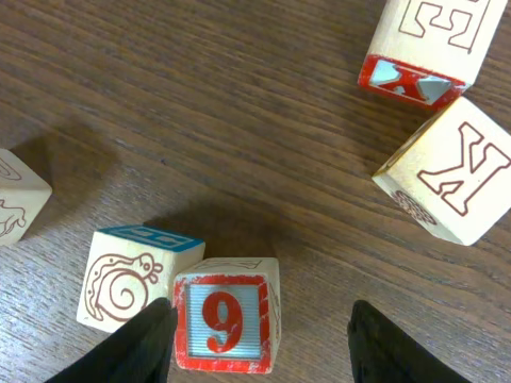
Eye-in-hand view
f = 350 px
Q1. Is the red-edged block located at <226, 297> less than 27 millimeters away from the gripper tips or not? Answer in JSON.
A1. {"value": true}

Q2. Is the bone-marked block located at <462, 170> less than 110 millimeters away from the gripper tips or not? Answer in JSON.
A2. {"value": true}

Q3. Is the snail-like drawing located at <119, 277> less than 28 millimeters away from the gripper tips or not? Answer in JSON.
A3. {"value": false}

